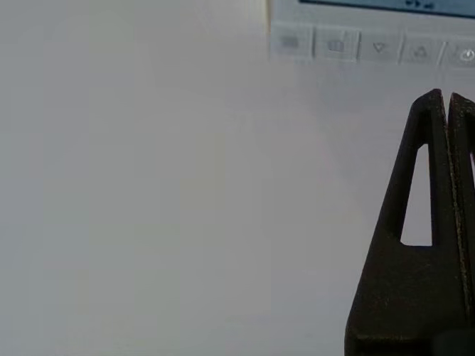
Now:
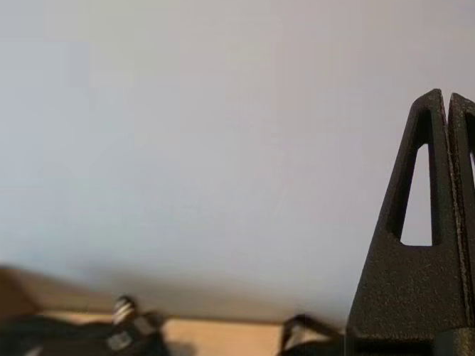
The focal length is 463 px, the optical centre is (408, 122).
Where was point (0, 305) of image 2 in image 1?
out of view
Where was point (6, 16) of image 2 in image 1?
out of view
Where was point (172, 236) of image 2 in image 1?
out of view
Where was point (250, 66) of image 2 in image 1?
out of view
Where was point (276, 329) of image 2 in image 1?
out of view
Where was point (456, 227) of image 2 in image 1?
on the gripper
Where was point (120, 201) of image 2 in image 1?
out of view
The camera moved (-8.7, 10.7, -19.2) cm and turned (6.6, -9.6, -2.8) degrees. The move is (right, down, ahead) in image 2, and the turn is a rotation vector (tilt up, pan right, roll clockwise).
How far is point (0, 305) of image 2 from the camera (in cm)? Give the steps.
Same point in image 1: out of view, so can't triangulate
Depth ≈ 68.5 cm
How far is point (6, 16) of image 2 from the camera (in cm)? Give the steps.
Same point in image 1: out of view, so can't triangulate
Depth ≈ 39.1 cm
